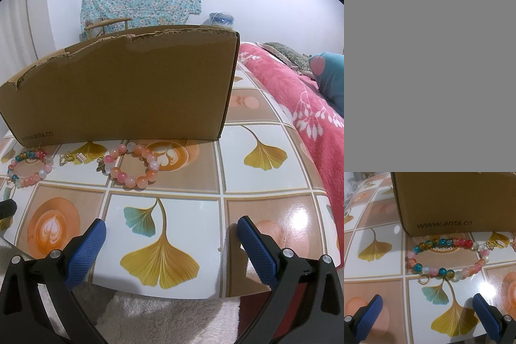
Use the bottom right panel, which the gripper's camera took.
Pixel (392, 198) has a depth from the camera of 22.2 cm.
Pixel (386, 276) has a depth from the camera of 12.5 cm.
The range from the camera to the torn cardboard box seen at (463, 196) is 10.5 cm.
Out of pixel (443, 333) and pixel (455, 286), the one further from the camera is pixel (455, 286).
Seen from the camera, pixel (496, 322) lies at a depth of 5.8 cm.
Of pixel (371, 269) and pixel (478, 309), the camera is closer to pixel (478, 309).
The segment joining pixel (455, 286) and the torn cardboard box seen at (463, 196) has a length of 10.0 cm.
